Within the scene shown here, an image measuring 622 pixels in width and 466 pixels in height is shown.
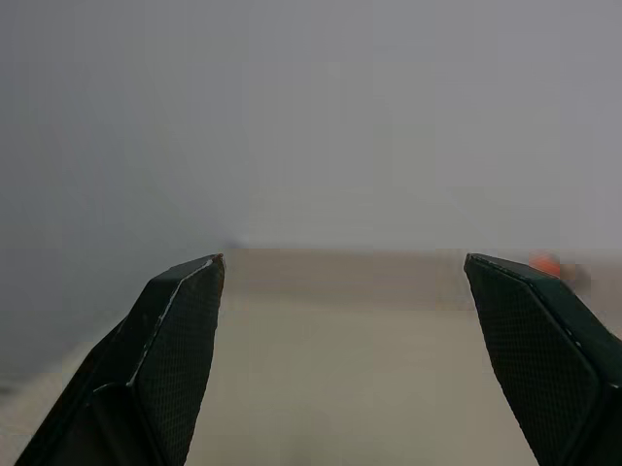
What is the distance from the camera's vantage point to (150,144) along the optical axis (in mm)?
770

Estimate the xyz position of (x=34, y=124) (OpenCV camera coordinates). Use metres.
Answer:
(-0.572, -0.232, 0.786)

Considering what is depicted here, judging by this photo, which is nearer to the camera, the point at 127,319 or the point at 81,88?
the point at 127,319

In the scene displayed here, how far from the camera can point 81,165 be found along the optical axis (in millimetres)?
784

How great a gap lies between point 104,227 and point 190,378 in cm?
83.3

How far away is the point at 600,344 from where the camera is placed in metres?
0.061

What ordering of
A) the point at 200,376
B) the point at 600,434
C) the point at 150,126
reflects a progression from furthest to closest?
1. the point at 150,126
2. the point at 200,376
3. the point at 600,434

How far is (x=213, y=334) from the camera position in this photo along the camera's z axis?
0.094m

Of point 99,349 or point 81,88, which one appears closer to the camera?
point 99,349

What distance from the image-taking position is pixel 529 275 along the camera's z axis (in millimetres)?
78

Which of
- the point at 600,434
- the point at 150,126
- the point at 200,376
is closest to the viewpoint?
the point at 600,434

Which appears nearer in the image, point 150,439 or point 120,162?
point 150,439

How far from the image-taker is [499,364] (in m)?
0.086

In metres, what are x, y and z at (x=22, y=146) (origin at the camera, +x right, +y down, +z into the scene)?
(-0.602, -0.190, 0.793)

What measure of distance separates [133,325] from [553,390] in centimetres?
7.3

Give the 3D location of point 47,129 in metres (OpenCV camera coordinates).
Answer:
(-0.544, -0.221, 0.783)

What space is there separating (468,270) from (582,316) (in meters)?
0.037

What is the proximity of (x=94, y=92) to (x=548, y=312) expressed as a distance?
905 mm

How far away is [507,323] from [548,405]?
0.018 meters

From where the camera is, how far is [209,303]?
91mm

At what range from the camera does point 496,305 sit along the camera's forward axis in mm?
87

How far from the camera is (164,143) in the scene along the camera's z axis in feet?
2.521
